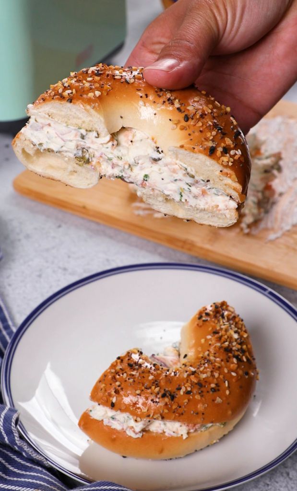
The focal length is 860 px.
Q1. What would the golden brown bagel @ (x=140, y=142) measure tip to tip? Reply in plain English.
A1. Maybe 11.3cm.

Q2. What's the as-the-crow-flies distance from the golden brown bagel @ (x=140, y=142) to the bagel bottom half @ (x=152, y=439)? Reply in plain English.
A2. It comes to 14.8cm.

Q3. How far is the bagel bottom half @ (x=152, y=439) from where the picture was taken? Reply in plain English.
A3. It's roughly 42.5cm from the lens.

